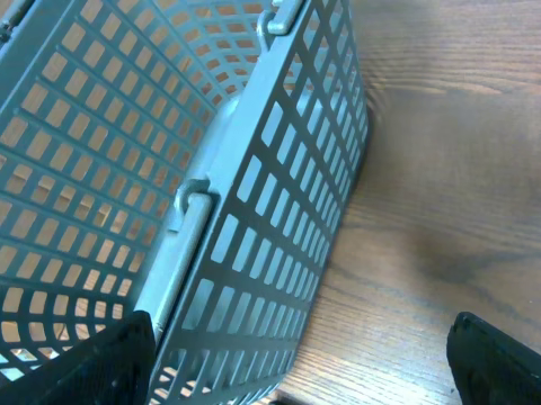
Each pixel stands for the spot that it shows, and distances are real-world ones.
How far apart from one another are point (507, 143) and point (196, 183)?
0.369 m

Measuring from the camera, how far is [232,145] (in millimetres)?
164

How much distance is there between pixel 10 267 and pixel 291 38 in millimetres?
325

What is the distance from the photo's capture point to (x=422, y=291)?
1.195ft

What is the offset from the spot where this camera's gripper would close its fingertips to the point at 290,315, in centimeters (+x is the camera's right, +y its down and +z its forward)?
(1.2, 6.7, 23.0)

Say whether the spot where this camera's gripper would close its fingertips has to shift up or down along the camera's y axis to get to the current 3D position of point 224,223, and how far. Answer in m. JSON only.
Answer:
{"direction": "up", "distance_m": 0.024}

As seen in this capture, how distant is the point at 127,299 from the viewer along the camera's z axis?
0.452 metres

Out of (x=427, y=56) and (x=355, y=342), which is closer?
(x=355, y=342)

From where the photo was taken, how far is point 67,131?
14.33 inches

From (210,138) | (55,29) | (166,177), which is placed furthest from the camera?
(210,138)

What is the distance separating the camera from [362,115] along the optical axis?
0.388 metres

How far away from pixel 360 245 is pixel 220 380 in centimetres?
24.3

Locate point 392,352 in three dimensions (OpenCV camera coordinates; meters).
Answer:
(0.122, 0.150, 0.356)

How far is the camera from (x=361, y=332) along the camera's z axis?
37.7 centimetres

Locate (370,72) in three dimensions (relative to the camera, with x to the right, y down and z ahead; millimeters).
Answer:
(138, -179, 494)

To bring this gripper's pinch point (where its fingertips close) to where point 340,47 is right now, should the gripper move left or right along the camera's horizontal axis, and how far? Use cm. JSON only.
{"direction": "right", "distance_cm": 4.9}

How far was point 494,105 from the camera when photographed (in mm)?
401

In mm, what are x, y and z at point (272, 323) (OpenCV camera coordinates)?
(2, 92, 278)

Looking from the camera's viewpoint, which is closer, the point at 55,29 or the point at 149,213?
the point at 55,29

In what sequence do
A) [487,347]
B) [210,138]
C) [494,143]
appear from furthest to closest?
[210,138]
[494,143]
[487,347]

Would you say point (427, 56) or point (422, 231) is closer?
point (422, 231)

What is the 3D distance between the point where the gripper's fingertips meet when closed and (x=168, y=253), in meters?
0.068

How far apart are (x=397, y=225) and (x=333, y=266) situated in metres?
0.086

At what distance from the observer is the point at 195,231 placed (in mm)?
145

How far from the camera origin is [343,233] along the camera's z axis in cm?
42.6

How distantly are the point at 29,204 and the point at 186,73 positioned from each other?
0.236 m
